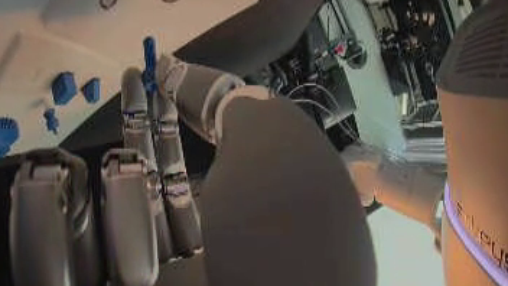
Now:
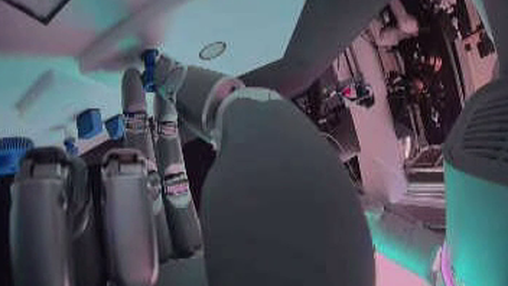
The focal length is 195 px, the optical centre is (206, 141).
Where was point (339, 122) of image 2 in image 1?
[333, 81]
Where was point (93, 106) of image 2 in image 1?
[64, 69]
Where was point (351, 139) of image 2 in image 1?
[347, 97]
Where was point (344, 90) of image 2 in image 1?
[336, 48]
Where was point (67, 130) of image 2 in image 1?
[45, 102]
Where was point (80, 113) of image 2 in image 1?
[53, 79]
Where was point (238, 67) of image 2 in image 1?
[212, 16]
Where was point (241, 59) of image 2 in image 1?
[212, 4]
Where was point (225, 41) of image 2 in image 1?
out of view
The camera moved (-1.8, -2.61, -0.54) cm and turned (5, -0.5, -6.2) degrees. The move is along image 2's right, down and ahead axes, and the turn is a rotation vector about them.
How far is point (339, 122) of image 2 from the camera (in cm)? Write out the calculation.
In image 1: (333, 81)
Lens distortion: too large to triangulate
Depth ≈ 126.8 cm
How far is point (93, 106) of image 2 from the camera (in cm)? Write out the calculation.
In image 1: (64, 69)
Lens distortion: too large to triangulate
Depth ≈ 15.0 cm
